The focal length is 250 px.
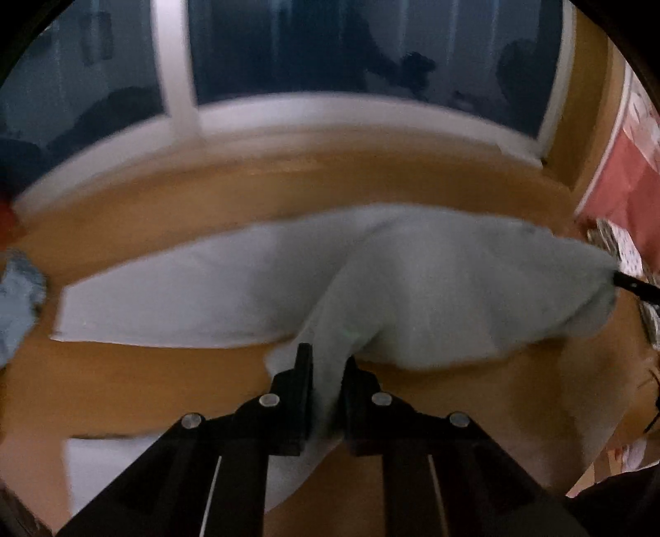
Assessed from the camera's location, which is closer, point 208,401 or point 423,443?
point 423,443

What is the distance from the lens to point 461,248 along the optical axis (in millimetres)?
168

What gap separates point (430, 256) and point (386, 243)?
0.032 meters

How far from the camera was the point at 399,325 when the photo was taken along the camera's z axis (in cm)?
14.1

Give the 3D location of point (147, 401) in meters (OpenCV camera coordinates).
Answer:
(-0.144, 0.097, 0.152)

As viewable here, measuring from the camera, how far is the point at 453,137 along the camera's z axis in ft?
0.868

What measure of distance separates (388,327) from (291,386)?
72 millimetres

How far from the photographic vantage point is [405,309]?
14.4 cm

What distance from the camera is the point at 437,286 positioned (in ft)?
0.500

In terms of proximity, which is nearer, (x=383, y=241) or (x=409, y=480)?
(x=409, y=480)

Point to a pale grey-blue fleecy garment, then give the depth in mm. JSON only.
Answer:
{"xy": [434, 280], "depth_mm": 154}

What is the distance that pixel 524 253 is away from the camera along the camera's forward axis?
17.8 cm

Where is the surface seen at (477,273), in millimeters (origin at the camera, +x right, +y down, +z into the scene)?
(111, -6, 162)

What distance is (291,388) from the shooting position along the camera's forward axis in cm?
8.3

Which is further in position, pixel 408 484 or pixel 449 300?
pixel 449 300

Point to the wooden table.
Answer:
(164, 371)

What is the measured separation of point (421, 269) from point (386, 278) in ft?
0.088

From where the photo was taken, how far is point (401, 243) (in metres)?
0.162

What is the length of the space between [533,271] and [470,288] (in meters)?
0.085
